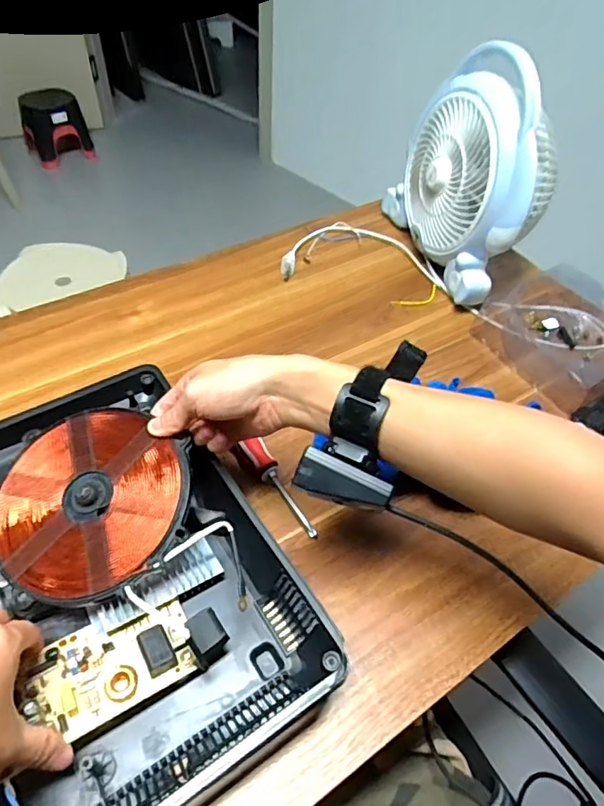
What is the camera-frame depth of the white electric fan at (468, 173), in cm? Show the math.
Edge pixels: (538, 72), (416, 249)
Real size across the view ≈ 28.2 cm
Size in pixels = √((538 − 416)² + (249 − 72)²) = 215 px
Focal length ≈ 540 px
Depth = focal length × real size / size in pixels = 540 × 28.2 / 215 = 70.8 cm
